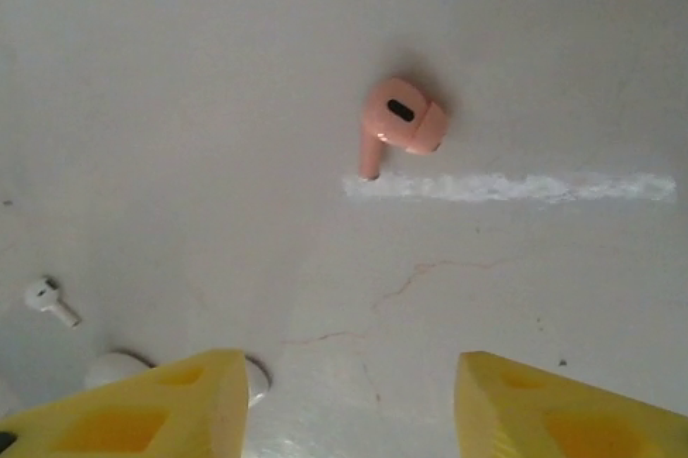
Q1. With +z pointing forward from the camera, does the pink earbud @ (401, 117) have the greater z coordinate compared with the white earbud @ (41, 296)?
A1. no

Q2. If the pink earbud @ (401, 117) were nudged slightly to the right in the image, would the gap between it and the white earbud @ (41, 296) in the photo shrink?
A2. no

Q3. Wiping the photo from its right edge toward its left edge, which gets reached sooner, the pink earbud @ (401, 117) or the white earbud @ (41, 296)?
A3. the pink earbud

